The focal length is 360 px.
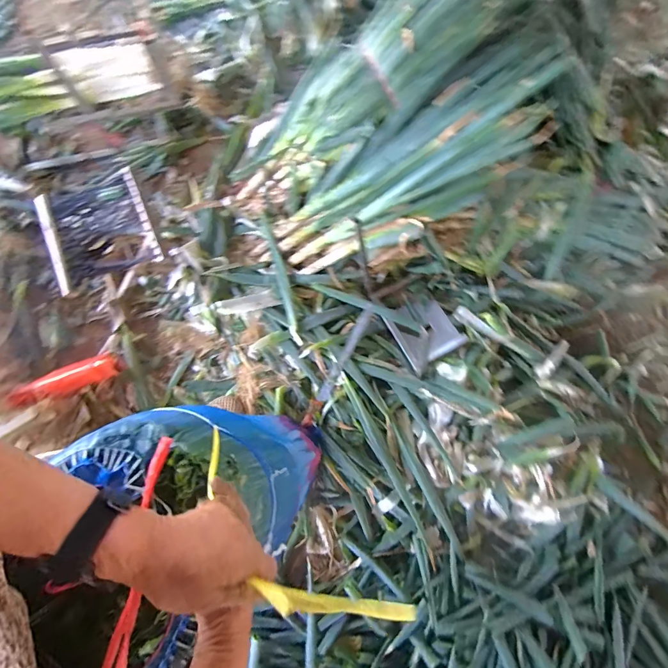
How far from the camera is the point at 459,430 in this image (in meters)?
1.031

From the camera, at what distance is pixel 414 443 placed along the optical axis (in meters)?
1.056

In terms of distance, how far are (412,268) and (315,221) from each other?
343 mm

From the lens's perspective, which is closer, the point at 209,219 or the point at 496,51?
the point at 496,51

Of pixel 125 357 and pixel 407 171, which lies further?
pixel 125 357

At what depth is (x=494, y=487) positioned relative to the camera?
3.387 ft

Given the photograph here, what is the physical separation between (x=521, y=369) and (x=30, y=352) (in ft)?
5.032

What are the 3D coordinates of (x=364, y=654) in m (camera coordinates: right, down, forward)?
(0.080, 0.849, 0.947)

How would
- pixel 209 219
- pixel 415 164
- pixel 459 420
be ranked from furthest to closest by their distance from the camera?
pixel 209 219
pixel 459 420
pixel 415 164

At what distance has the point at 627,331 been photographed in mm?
1222

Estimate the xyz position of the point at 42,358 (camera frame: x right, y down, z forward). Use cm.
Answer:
(-91.0, 7.7, 111.7)

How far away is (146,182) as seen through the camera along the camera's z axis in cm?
129.4

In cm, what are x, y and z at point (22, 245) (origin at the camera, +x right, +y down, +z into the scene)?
(-101.6, -28.9, 116.7)

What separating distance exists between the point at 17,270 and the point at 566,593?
191.5 cm

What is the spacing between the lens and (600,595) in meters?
0.976

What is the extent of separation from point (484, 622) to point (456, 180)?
113.6 cm

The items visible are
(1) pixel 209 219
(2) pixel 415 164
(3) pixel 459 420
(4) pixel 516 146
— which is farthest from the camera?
(1) pixel 209 219

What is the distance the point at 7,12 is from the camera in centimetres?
147.5

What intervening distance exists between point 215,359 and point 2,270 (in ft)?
2.438

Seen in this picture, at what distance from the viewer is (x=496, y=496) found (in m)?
1.033

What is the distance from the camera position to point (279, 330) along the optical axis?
1134mm

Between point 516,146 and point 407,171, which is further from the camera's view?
point 407,171

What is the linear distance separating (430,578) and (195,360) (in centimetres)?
93.9
